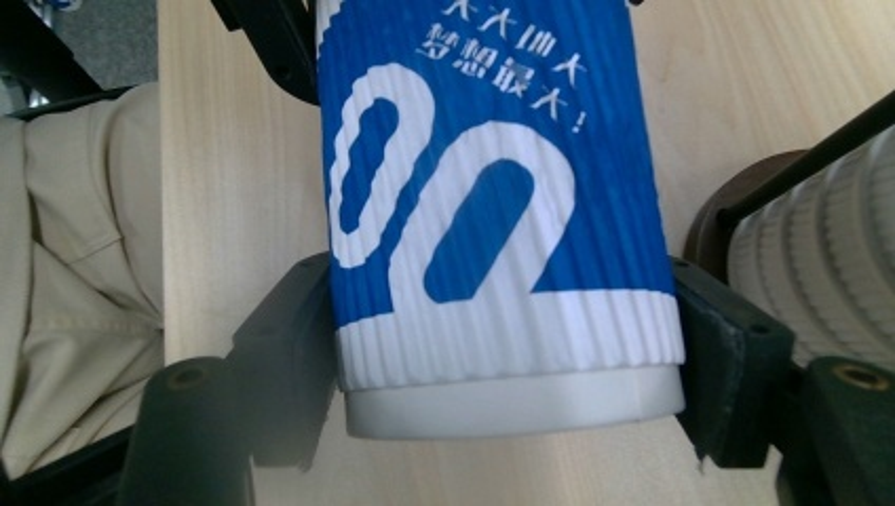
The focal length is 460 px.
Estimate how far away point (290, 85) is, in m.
0.10
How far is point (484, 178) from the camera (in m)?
0.07
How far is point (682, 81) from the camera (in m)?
0.21
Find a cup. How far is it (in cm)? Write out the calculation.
Location: (497, 211)
Endpoints: (330, 223), (654, 201)
Size in the image = √((654 − 330)² + (223 − 201)²) = 325 px
True size ≈ 5.0 cm
Distance from the camera = focal length × true size ÷ size in the image = 460 × 5.0 ÷ 325 = 7.1 cm
